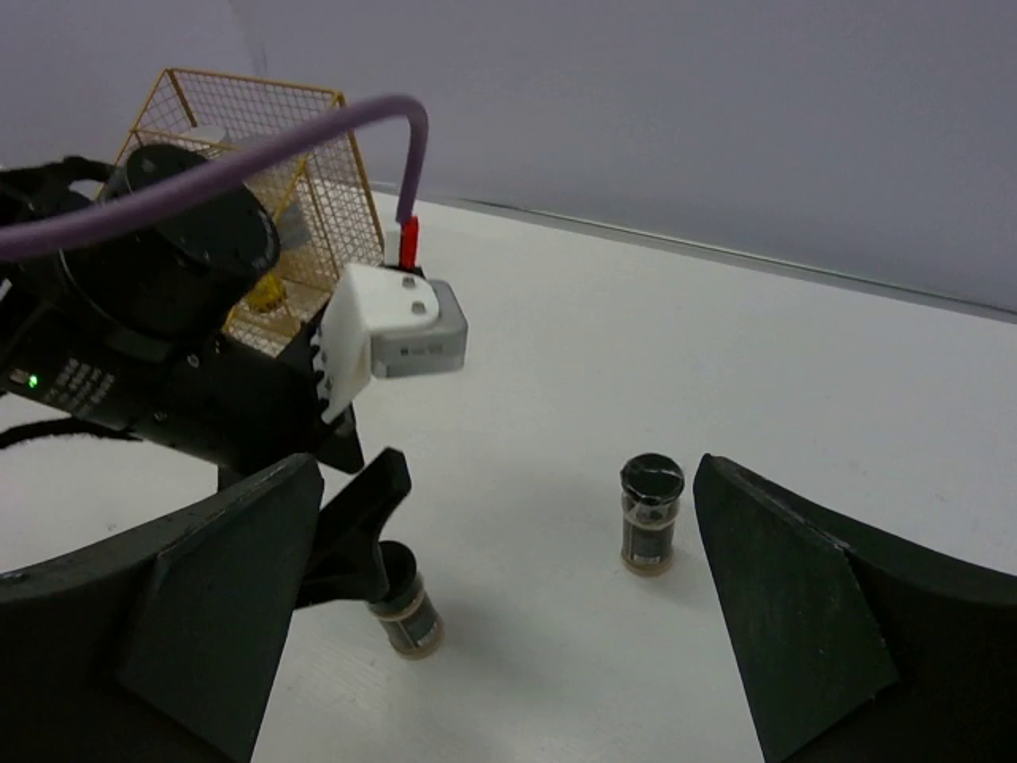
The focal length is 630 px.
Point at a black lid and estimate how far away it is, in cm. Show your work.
Position in the image: (652, 477)
Edge pixels: (622, 479), (684, 479)
Apparent span = 684 - 622 = 62 px
True span: about 4.0 cm
Depth = focal length * true span / apparent span = 630 * 4.0 / 62 = 40.6 cm
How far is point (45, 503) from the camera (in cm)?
58.2
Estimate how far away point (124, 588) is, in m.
0.076
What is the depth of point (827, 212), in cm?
67.9
